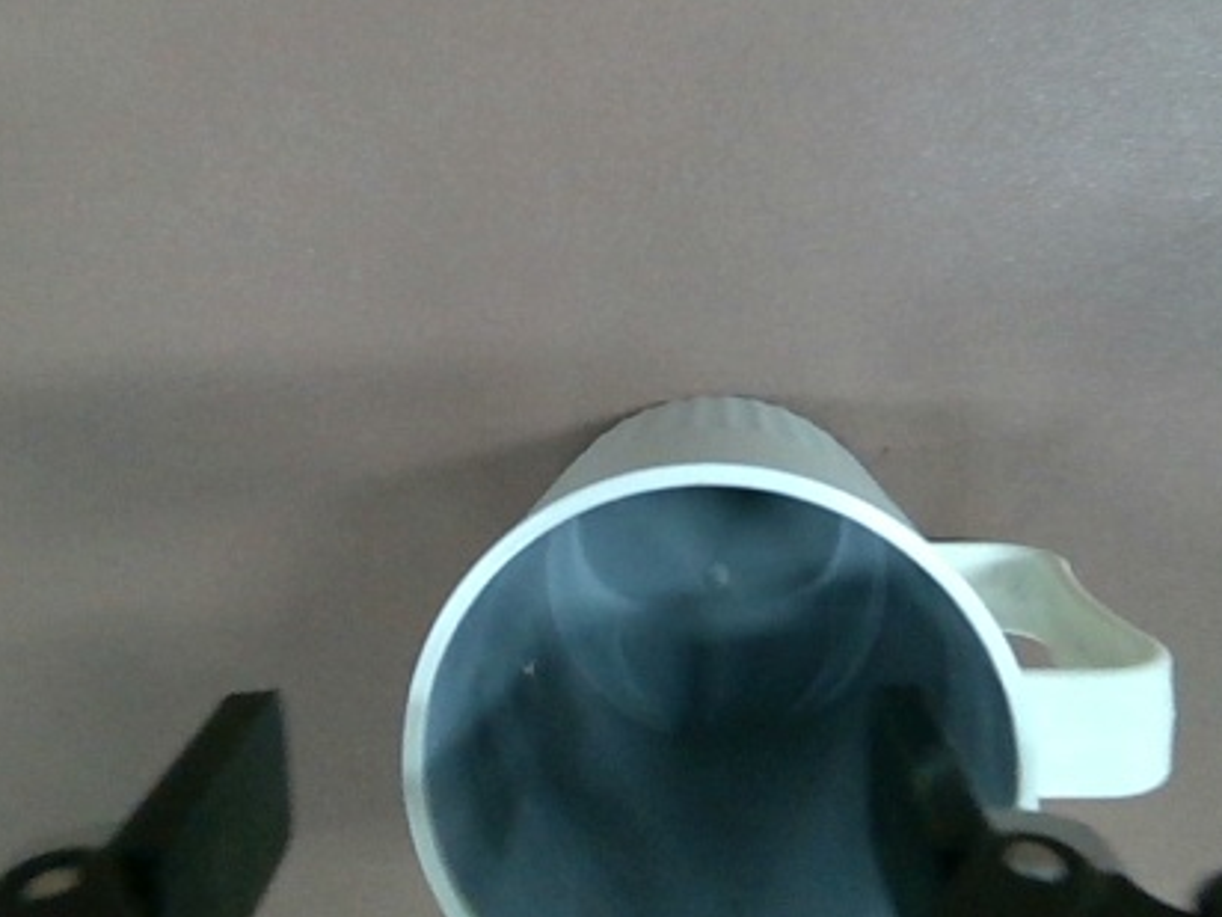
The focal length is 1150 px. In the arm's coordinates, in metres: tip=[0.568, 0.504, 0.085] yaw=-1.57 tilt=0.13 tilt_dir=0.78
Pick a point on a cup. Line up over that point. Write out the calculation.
Cup: pixel (636, 746)
Spot straight below the gripper: (630, 583)
Offset right in the image ~ 0.003 m
Offset up in the image ~ -0.025 m
Image right, in the arm's axes = (cos(yaw), sin(yaw)) = (cos(-1.57), sin(-1.57)) = (0.001, -1.000)
Image up, in the arm's axes = (-sin(yaw), cos(yaw)) = (1.000, 0.001)
Move = offset right * image right + offset up * image up = 0.003 * (0.001, -1.000) + (-0.025) * (1.000, 0.001) = (-0.025, -0.003) m
New position = tip + move = (0.568, 0.504) + (-0.025, -0.003) = (0.543, 0.501) m
Distance to move = sqrt((-0.025)**2 + (-0.003)**2) = 0.025 m
Lined up before the move (within 0.02 m)? 0.025 >= 0.02, so no
